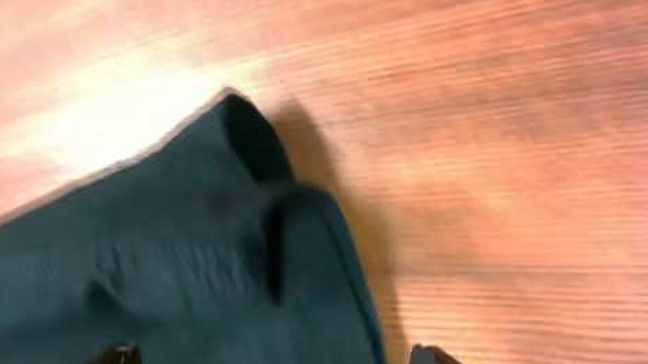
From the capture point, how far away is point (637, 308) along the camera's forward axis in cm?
14.7

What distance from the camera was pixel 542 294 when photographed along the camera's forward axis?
0.16 m

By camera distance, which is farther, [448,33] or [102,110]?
[102,110]

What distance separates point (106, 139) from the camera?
238 millimetres

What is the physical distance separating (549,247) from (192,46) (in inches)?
7.05

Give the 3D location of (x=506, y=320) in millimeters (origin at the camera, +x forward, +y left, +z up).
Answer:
(159, -62, -48)

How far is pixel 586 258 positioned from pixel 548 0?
0.09m

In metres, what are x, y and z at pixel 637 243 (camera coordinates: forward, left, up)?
(0.149, -0.097, -0.019)

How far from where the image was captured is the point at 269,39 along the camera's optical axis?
20.4 centimetres

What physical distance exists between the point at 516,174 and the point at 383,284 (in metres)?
0.06

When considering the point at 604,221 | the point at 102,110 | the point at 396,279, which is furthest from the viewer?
the point at 102,110

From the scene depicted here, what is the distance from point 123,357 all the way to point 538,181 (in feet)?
0.46

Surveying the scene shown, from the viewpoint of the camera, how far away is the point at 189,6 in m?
0.22

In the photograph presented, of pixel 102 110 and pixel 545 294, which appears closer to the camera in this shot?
pixel 545 294

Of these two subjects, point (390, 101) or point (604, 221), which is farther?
point (390, 101)

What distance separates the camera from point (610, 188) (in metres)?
0.15

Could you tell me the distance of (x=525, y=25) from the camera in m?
0.17

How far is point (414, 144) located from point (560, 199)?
2.06 inches

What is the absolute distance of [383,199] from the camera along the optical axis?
0.18 meters

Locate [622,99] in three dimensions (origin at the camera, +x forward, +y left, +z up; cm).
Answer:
(15.4, -9.4, 2.6)

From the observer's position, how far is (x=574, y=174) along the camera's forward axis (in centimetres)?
15.6

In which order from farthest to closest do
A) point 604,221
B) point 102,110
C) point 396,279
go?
1. point 102,110
2. point 396,279
3. point 604,221

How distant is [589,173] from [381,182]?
0.225ft
